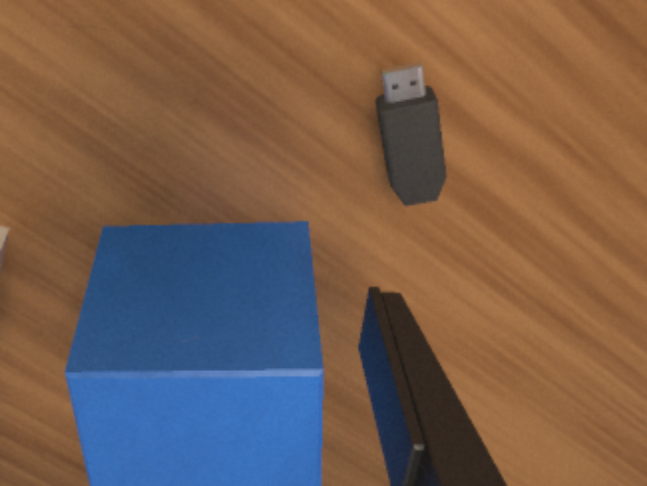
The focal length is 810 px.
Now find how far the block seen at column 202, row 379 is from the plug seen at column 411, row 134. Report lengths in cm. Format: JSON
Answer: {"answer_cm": 6.5}
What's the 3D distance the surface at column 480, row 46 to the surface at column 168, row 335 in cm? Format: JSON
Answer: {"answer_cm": 8.5}
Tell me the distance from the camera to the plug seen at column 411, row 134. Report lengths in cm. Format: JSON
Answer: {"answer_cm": 16.9}
